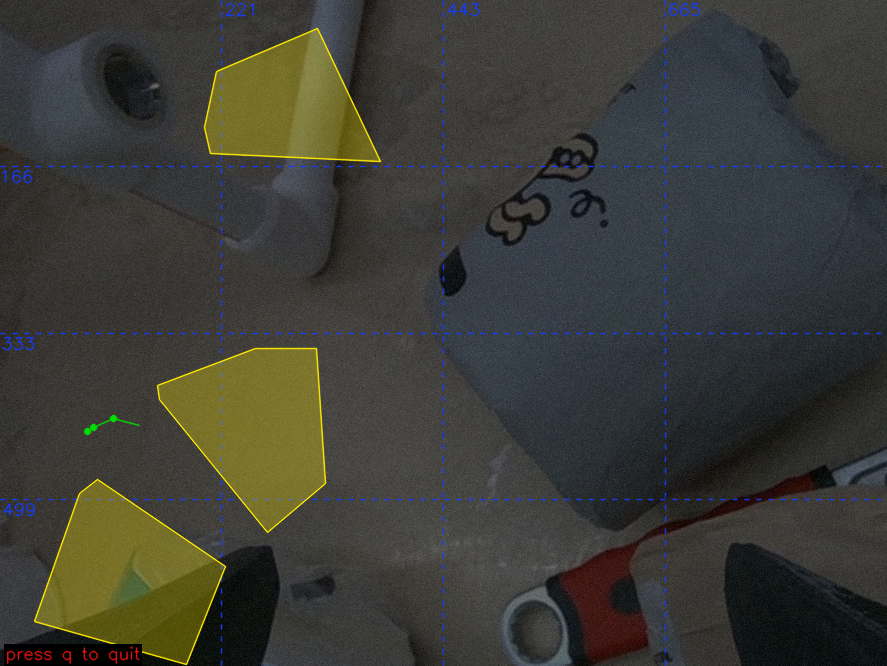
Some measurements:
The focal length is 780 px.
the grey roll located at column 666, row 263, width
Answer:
11.5 cm
